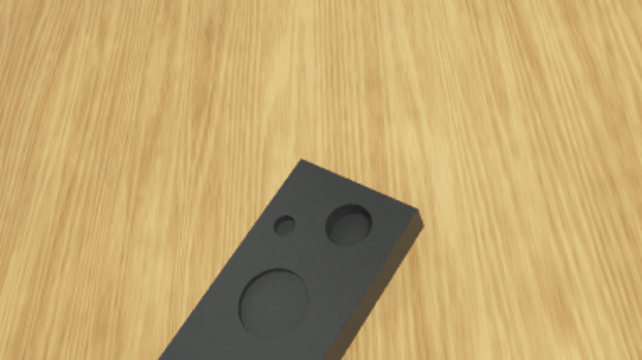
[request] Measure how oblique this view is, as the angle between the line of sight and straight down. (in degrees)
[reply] 36
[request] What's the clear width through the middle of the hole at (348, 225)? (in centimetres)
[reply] 2
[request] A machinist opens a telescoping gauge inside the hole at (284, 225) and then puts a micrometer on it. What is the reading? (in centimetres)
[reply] 1
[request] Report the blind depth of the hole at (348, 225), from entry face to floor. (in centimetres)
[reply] 1
